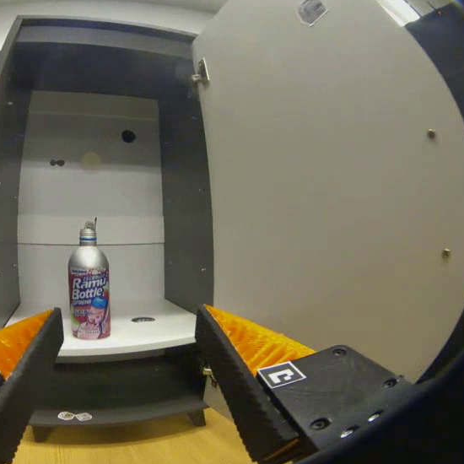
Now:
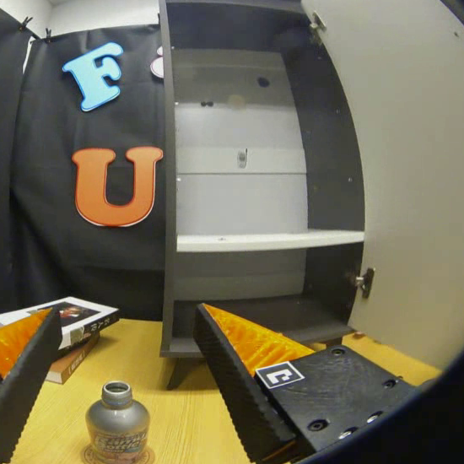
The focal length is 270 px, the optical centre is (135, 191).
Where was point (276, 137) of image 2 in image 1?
[132, 202]
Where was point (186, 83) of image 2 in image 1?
[39, 134]
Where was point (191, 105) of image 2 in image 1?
[39, 164]
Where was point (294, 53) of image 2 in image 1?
[169, 105]
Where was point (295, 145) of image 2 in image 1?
[154, 211]
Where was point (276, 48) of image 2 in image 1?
[153, 94]
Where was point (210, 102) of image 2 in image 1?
[61, 161]
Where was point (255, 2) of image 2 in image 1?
[132, 43]
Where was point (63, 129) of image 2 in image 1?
out of view
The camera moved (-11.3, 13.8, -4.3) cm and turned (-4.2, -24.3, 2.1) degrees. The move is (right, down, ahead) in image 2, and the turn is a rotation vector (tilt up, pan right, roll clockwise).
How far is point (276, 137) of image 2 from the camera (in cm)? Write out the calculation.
In image 1: (132, 202)
Lens distortion: too large to triangulate
Depth by eye ≈ 61.3 cm
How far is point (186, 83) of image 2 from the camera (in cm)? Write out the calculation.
In image 1: (39, 134)
Lens distortion: too large to triangulate
Depth by eye ≈ 67.6 cm
